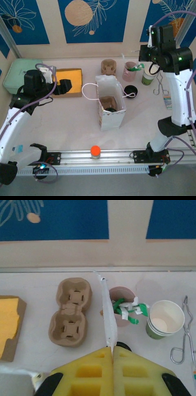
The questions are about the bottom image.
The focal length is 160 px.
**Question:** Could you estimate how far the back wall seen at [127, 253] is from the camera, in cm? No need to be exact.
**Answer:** ~61 cm

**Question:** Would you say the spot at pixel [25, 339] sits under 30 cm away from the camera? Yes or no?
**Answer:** no

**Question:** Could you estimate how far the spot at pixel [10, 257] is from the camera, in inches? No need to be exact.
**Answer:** ~26 in

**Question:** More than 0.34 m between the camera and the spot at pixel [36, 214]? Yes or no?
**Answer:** yes

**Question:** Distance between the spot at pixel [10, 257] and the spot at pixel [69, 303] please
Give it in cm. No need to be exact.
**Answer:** ~36 cm

